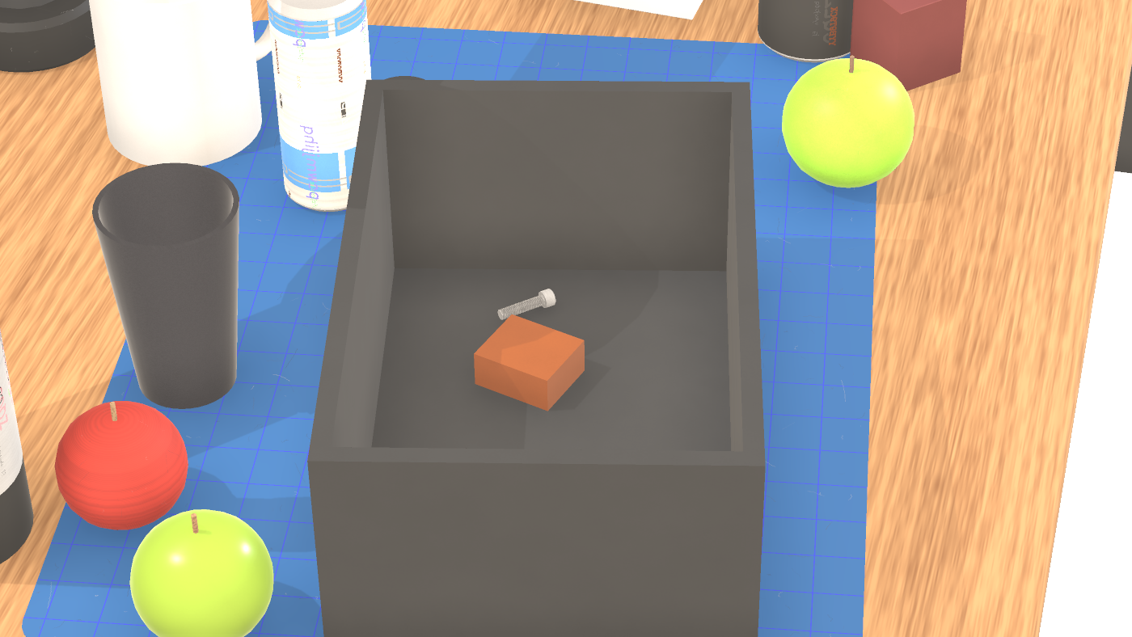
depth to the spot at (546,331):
143 cm
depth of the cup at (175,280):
136 cm
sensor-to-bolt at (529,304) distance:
147 cm
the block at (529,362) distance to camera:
141 cm
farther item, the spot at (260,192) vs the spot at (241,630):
The spot at (260,192)
